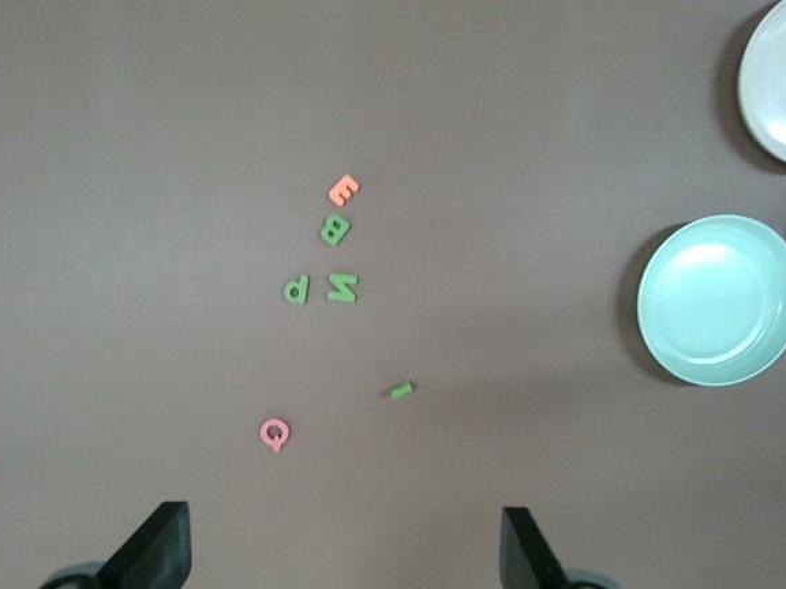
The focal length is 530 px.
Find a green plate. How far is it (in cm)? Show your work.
Pixel: (719, 307)
Edges: (720, 216), (720, 385)
Span in the image = 385 - 216 = 169 px
Physical span ≈ 19.8 cm
Distance = focal length × physical span / span in the image = 530 × 19.8 / 169 = 62.1 cm
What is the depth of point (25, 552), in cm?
62.8
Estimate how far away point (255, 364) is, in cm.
61.9
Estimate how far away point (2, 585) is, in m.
0.63
